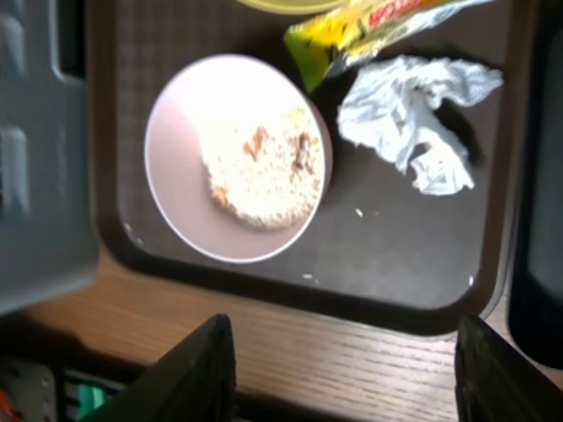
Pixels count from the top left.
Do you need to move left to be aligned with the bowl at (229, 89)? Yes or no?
yes

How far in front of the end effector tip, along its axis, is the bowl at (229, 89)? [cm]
21.4

